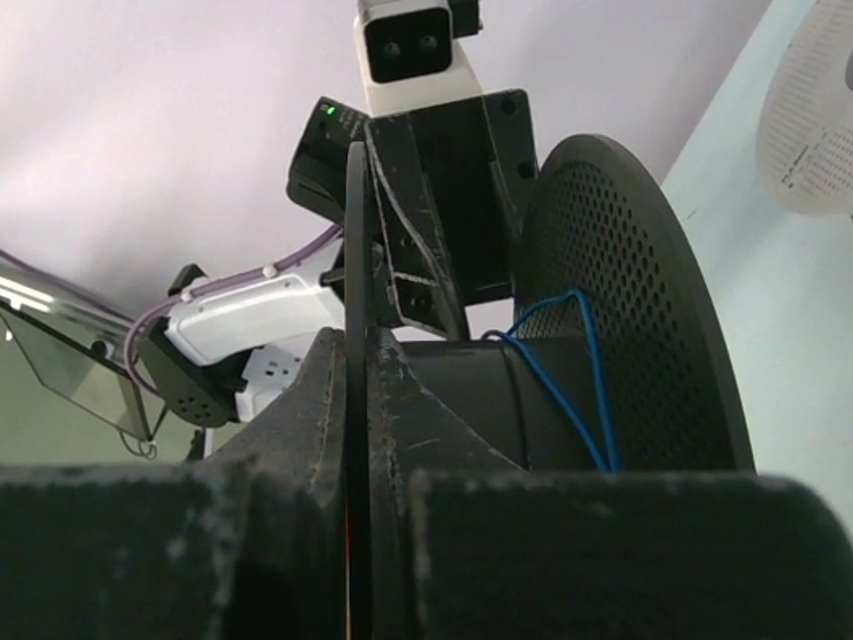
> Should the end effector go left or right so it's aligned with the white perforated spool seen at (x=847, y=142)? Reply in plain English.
Right, no doubt.
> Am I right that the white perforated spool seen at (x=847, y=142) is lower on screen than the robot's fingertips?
No.
